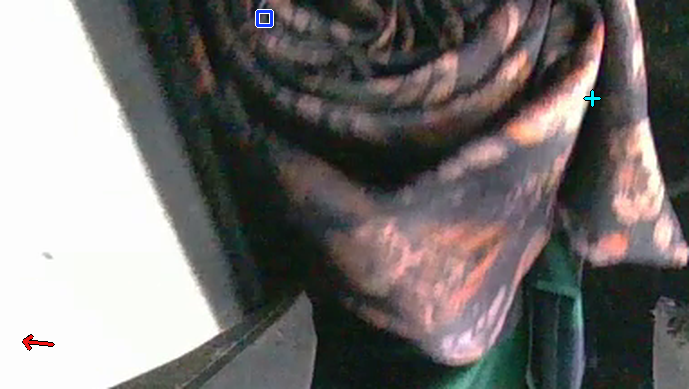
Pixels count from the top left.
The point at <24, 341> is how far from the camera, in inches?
Approximately 9.7 in.
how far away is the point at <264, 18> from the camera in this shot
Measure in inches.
It's roughly 4.8 in from the lens.
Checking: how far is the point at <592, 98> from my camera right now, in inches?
Roughly 5.2 in from the viewpoint.
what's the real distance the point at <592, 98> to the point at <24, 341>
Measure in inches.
7.3 in or so.
